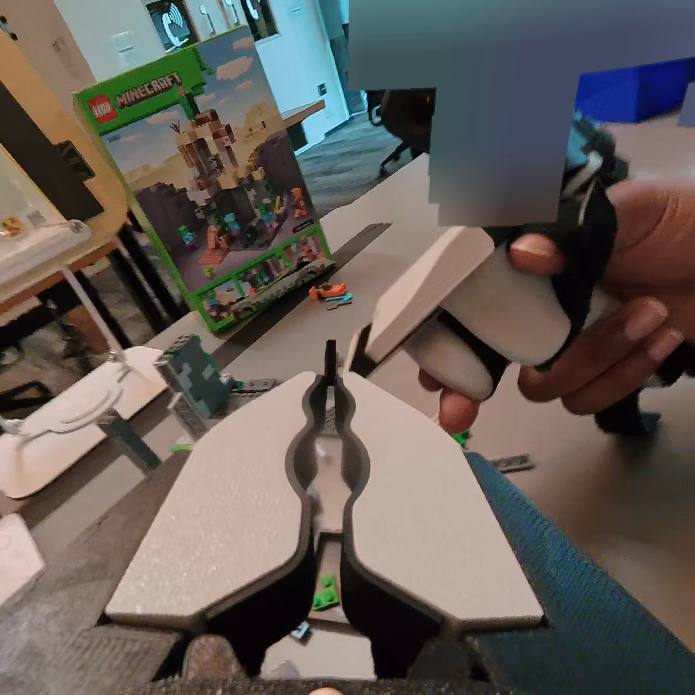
dist point column 397, row 142 to point column 601, row 526? Use centimeters. Reply in plain English.

Looks like 490.6 cm.

Which sits in front relative to the camera, point column 82, row 326 or point column 397, row 142? Reply in plain English.

Point column 82, row 326.

Tell which is farther away: point column 601, row 526 or point column 65, row 407. Reply in plain English.

I think point column 65, row 407.

At what distance from the camera does point column 580, row 526 appear? Use centimeters. Reply in plain English.

Approximately 22.5 cm.

distance camera point column 409, row 531
Use centimeters. Reply in plain English.

That's 7.3 cm.

Distance from camera to point column 443, row 345: does it exceed 40 cm? Return a boolean.

False

How far is point column 580, row 526 away from point column 443, row 345? Use centimeters. Reply in plain English.

About 13.1 cm apart.

